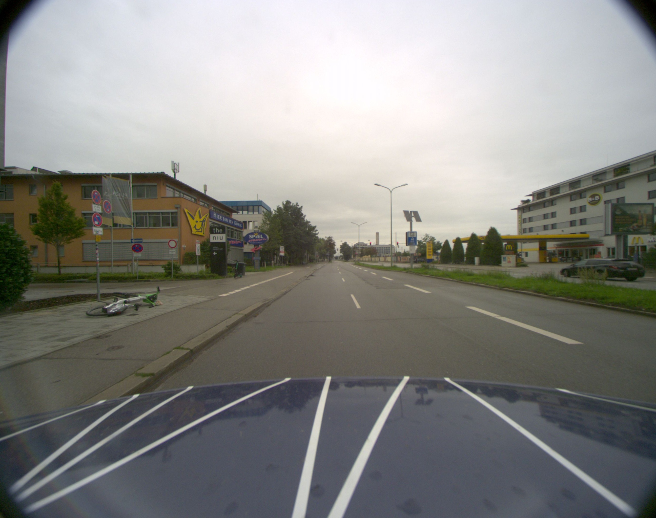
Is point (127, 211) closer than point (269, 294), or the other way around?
point (269, 294)

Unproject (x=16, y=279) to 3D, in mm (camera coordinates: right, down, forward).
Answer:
(-7827, 435, 5757)

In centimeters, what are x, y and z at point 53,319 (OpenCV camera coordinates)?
(-671, 141, 560)

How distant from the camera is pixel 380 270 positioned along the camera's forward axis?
2814 centimetres

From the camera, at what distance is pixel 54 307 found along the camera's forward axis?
23.7 ft

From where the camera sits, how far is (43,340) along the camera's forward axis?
170 inches

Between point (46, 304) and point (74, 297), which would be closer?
point (46, 304)

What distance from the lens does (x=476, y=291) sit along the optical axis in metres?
10.3

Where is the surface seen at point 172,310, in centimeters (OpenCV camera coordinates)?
(-464, 145, 682)

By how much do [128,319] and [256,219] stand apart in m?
49.8

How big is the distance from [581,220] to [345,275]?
57.8 meters

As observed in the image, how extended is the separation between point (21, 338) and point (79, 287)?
39.1 feet

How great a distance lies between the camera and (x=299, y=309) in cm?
781

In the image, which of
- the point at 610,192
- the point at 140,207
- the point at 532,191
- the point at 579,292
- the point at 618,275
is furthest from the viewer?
the point at 532,191

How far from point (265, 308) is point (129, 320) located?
11.8 feet

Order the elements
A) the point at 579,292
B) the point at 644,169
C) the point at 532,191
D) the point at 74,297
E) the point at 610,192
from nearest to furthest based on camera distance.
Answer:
the point at 579,292
the point at 74,297
the point at 644,169
the point at 610,192
the point at 532,191

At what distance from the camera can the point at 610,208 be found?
68.4 ft

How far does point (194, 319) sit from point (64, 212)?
58.3 feet

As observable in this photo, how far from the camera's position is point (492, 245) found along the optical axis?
36.4 metres

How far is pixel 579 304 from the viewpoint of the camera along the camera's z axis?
22.0 ft

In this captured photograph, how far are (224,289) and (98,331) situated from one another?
6827mm

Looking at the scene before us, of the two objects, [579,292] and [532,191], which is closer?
[579,292]

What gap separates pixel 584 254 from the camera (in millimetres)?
47280
